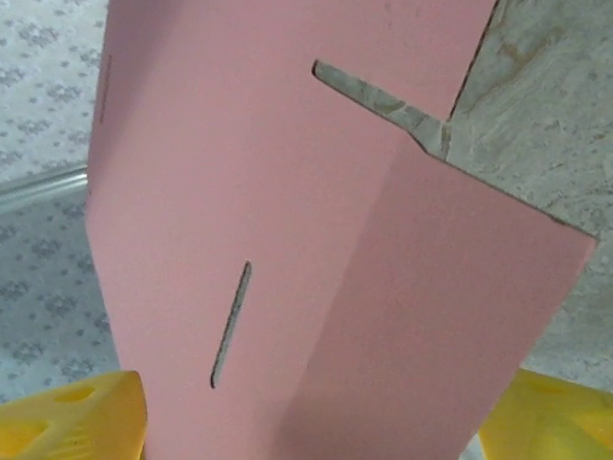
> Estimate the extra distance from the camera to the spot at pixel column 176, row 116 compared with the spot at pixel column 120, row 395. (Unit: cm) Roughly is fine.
~7 cm
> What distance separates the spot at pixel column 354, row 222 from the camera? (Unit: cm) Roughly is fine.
~8 cm
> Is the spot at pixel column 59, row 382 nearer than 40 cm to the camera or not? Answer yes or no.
no
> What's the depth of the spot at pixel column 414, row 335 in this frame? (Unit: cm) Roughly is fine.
~7 cm
